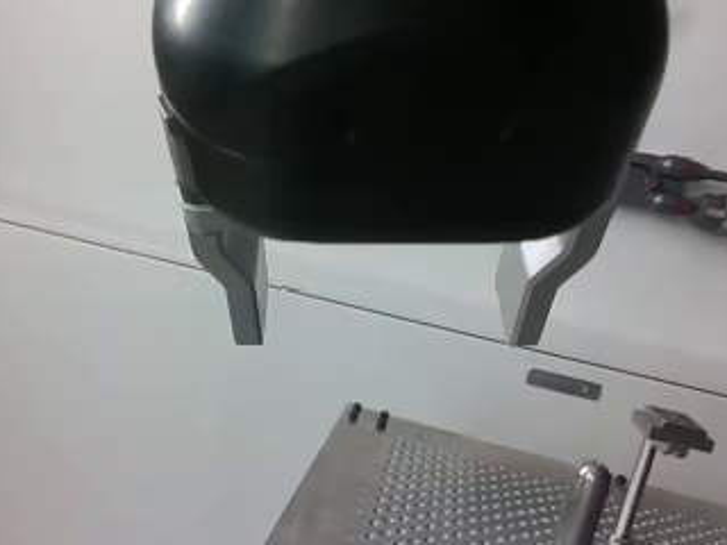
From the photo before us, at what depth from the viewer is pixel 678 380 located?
111.2cm

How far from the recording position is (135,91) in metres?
1.402

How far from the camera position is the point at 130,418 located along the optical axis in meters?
1.261

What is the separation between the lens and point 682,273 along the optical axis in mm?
1306

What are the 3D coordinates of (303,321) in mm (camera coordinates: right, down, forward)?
(-104, 84, 1185)

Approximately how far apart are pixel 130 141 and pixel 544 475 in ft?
3.604

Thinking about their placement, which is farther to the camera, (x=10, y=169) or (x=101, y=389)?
(x=10, y=169)

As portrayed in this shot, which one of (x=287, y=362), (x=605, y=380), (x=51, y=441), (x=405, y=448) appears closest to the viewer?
(x=405, y=448)

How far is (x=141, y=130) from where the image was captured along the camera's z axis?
4.610 feet

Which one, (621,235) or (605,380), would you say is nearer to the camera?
(605,380)

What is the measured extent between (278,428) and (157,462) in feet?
0.812

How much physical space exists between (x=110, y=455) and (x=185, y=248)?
0.419 metres

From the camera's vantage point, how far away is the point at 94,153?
1432 millimetres

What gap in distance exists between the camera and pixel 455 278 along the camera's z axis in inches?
49.81

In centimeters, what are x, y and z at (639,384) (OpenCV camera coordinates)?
(43.7, 17.9, 111.2)

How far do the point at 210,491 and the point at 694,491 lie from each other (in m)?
0.821

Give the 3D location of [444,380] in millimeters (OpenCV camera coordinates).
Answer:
(135, 182, 1160)

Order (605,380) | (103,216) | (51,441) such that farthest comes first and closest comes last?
(103,216)
(51,441)
(605,380)

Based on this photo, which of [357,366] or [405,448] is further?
[357,366]

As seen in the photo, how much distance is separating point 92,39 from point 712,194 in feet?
4.050

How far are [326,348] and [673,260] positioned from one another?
2.186 ft

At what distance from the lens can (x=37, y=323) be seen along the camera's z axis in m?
1.274

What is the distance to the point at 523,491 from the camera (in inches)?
23.87
